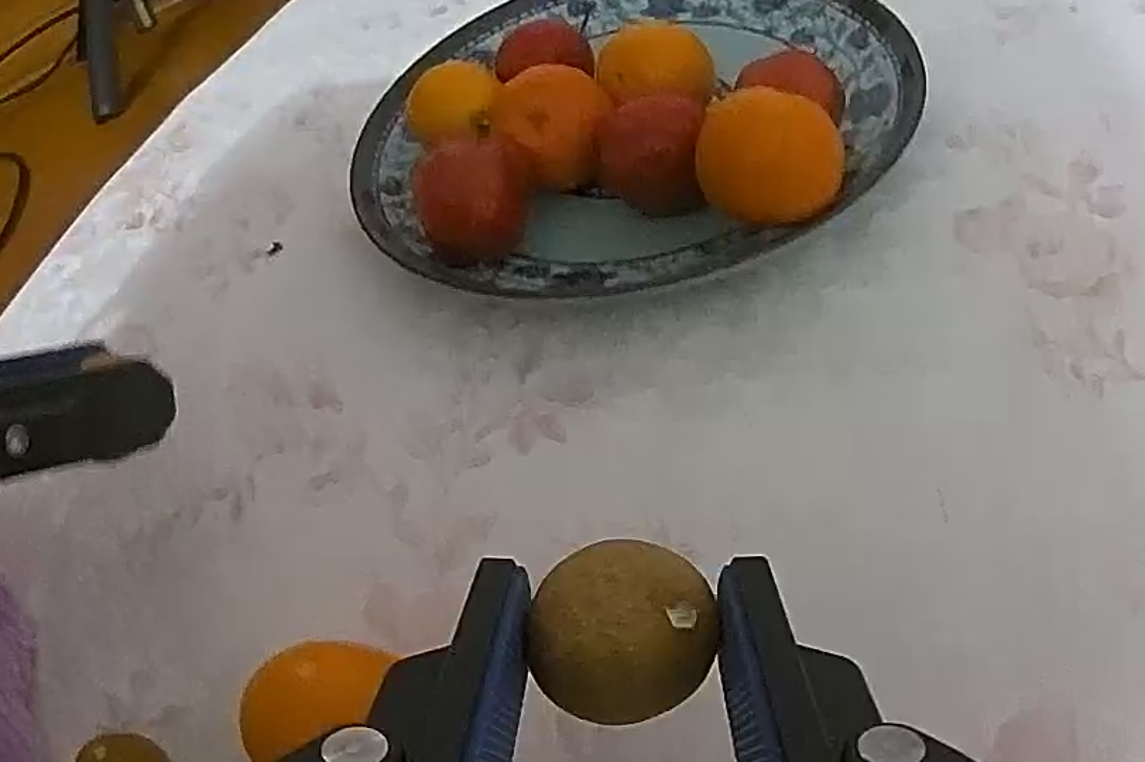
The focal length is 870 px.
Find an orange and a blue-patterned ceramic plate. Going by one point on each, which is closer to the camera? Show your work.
Orange: at (771, 154), depth ≈ 19.3 cm
Blue-patterned ceramic plate: at (748, 9), depth ≈ 28.9 cm
Comparison: 19.3 < 28.9
Closer to the camera: orange
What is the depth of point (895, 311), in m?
0.202
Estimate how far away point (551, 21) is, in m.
0.263
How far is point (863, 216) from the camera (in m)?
0.225
